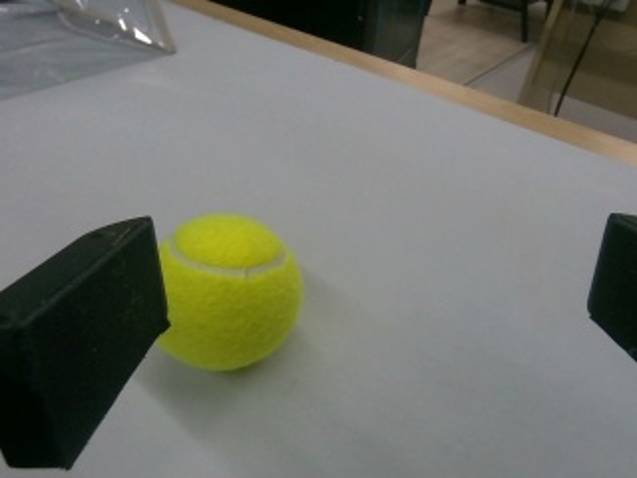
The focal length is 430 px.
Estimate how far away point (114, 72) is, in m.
0.427
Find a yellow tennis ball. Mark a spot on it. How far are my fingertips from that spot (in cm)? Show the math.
Where the fingertips would meet: pixel (379, 263), depth ≈ 11.2 cm
Yellow tennis ball: pixel (227, 293), depth ≈ 15.8 cm
Forward = object depth − fingertip depth = 15.8 − 11.2 = 4.6 cm
Right of the fingertips ≈ -5.2 cm
Down from the fingertips ≈ 1.4 cm
Total distance = √(forward² + right² + down²) = √(4.6² + (-5.2)² + 1.4²) = 7.1 cm
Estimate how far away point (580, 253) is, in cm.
27.0
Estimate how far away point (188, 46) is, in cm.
49.7
